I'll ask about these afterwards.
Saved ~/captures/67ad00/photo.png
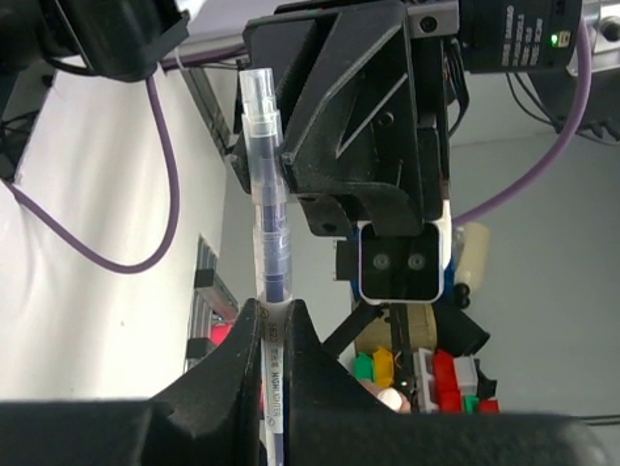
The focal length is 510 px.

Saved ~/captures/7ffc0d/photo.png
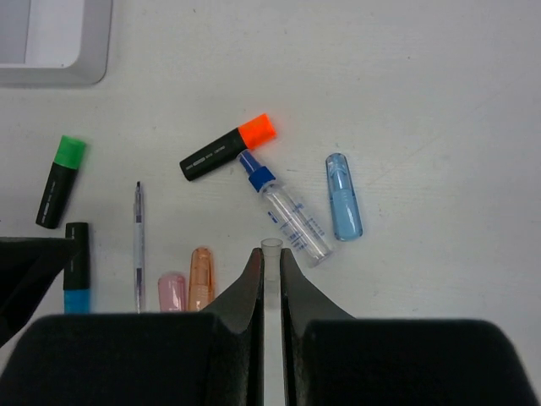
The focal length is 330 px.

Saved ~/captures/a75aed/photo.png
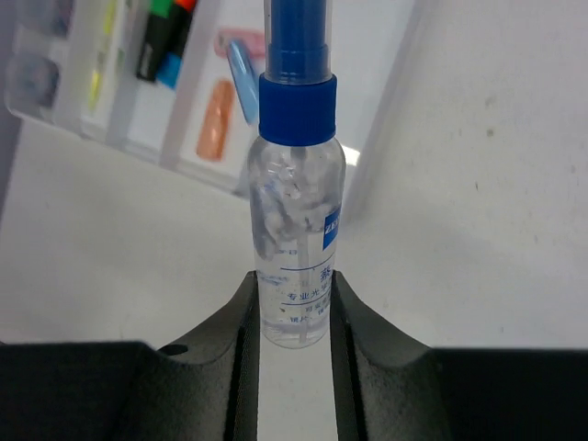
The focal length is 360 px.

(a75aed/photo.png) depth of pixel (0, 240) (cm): 52.8
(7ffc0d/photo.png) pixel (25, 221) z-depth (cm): 38.3
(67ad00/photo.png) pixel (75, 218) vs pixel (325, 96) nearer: pixel (325, 96)
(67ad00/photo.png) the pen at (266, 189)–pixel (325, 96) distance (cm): 3.5
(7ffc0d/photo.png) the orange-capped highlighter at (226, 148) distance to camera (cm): 33.6
